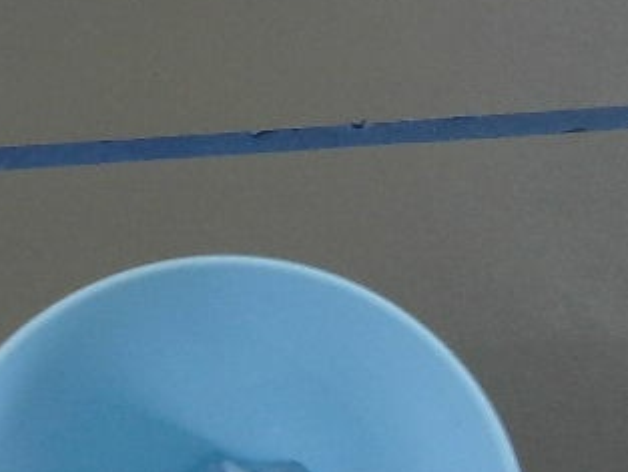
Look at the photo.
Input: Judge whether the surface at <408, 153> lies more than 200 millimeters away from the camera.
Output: yes
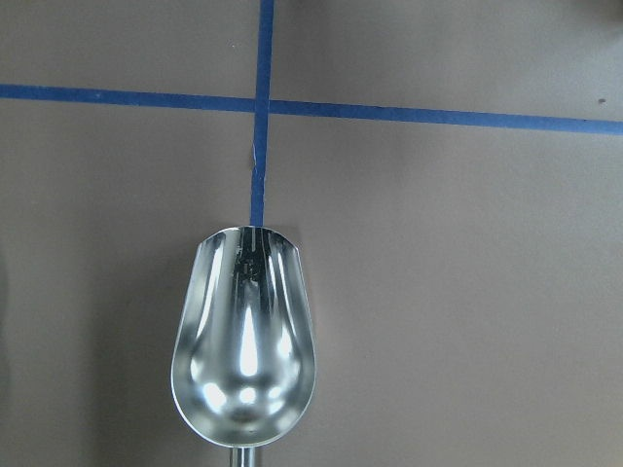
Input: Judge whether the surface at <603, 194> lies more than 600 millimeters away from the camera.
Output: no
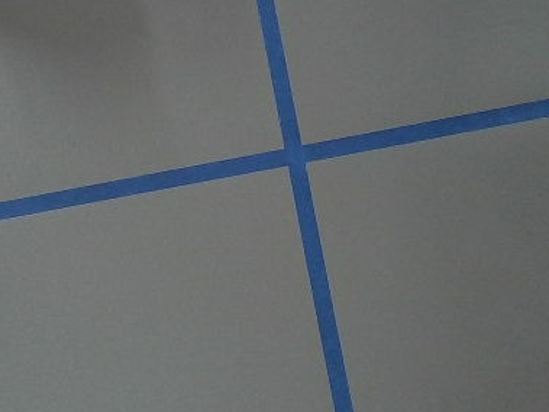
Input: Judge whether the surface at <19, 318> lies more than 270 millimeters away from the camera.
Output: yes
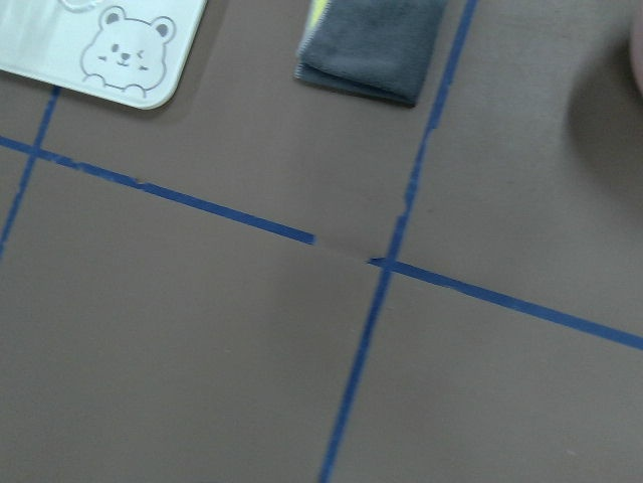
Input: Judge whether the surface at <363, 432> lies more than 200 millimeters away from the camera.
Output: yes
